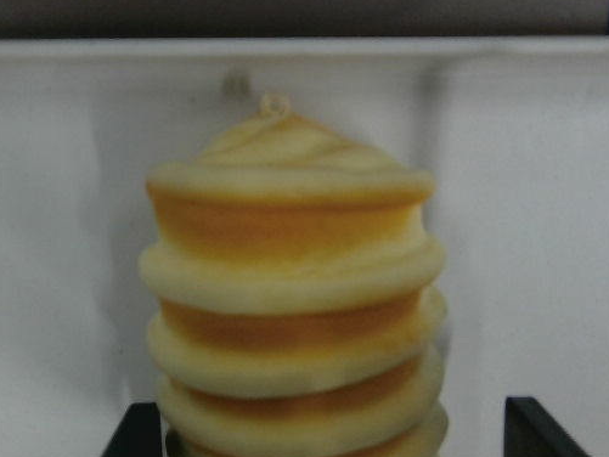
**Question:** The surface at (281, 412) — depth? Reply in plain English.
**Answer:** About 0.110m.

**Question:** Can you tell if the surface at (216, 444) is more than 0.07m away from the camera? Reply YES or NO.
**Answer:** YES.

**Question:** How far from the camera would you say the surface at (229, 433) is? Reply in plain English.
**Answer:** Looks like 0.111m.

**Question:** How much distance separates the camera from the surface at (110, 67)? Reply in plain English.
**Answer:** 0.121m, roughly.

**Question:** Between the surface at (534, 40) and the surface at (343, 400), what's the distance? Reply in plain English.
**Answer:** Around 0.083m, point to point.

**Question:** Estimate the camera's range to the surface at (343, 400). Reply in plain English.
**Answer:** It's about 0.111m away.

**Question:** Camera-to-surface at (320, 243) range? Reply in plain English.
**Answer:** 0.103m.

